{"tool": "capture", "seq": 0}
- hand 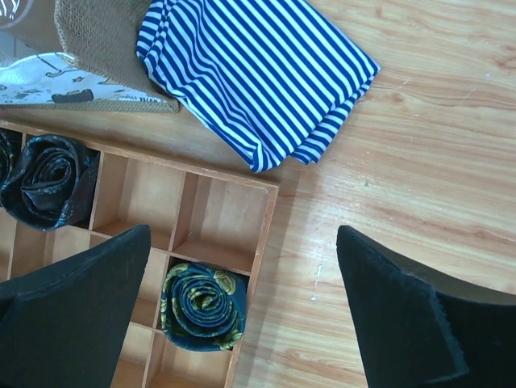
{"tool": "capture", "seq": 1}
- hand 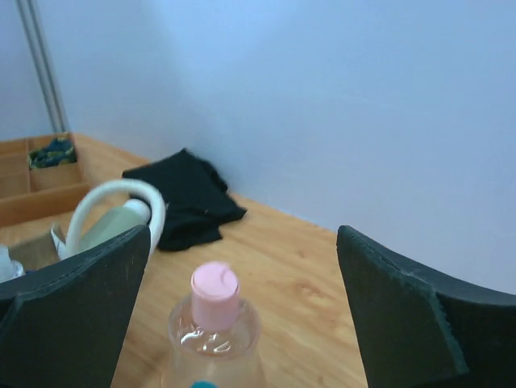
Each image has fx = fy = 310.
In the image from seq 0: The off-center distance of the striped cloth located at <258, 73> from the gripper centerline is 0.9 cm right.
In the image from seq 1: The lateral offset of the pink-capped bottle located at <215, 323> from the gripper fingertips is 1.9 cm left.
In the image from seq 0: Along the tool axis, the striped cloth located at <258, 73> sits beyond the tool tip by 20.9 cm.
